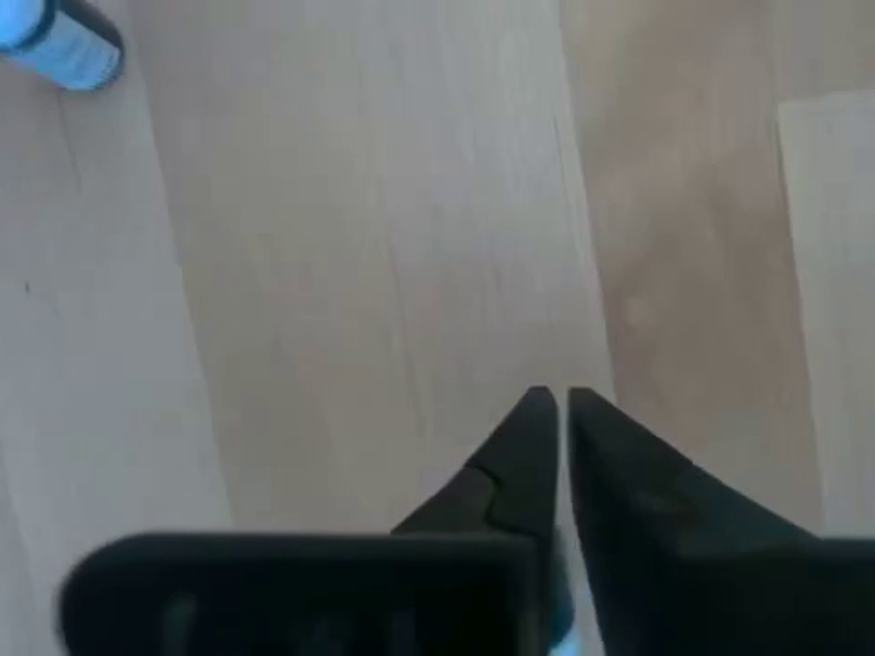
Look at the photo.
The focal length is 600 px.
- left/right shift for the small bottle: Left: 3.6 inches.
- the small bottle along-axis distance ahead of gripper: 0.9 inches.
